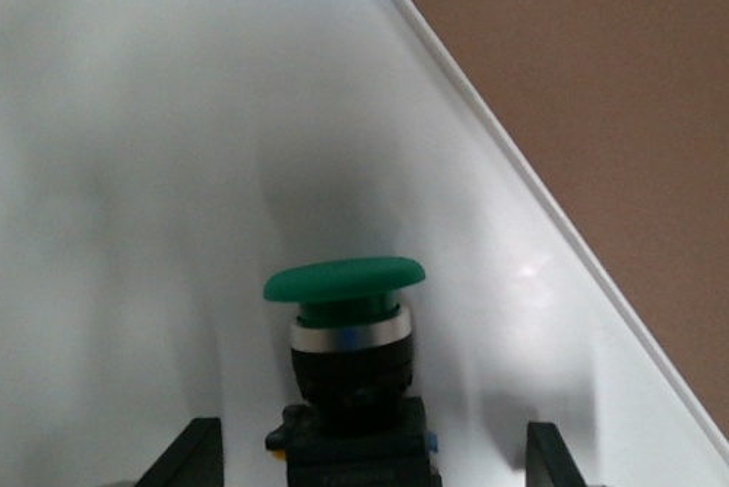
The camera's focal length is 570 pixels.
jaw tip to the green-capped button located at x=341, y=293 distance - 58 millimeters.
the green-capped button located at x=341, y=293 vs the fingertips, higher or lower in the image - Higher.
